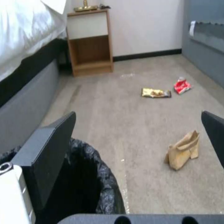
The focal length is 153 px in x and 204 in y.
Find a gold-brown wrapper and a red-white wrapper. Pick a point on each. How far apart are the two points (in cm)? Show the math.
Gold-brown wrapper: pixel (155, 92), depth: about 106.6 cm
Red-white wrapper: pixel (182, 85), depth: about 109.6 cm
Difference in the image plane: about 20.4 cm
Depth difference = 109.6 - 106.6 = 3.0 cm
Straight-line distance = sqrt(difference in the image plane^2 + depth difference^2) = sqrt(20.4^2 + 3.0^2) = 20.6 cm
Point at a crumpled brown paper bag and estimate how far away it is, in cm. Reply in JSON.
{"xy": [182, 150], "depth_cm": 59.6}
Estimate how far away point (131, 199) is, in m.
0.510
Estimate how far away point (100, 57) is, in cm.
173.0
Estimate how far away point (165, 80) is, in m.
1.259
